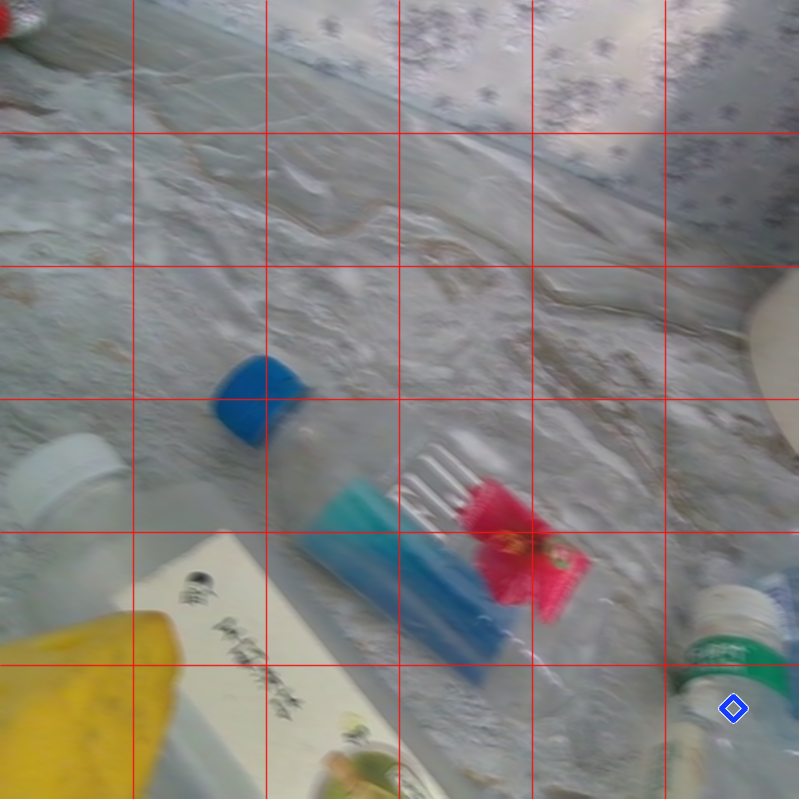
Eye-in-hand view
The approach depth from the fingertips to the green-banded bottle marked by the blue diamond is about 4.1 inches.
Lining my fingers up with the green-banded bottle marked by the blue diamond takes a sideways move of 3.5 inches right.
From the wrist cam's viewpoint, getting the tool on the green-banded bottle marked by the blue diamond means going down.
